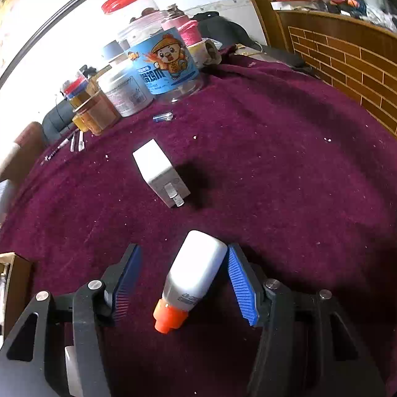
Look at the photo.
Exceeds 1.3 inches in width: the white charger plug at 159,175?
No
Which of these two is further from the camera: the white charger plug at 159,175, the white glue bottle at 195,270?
The white charger plug
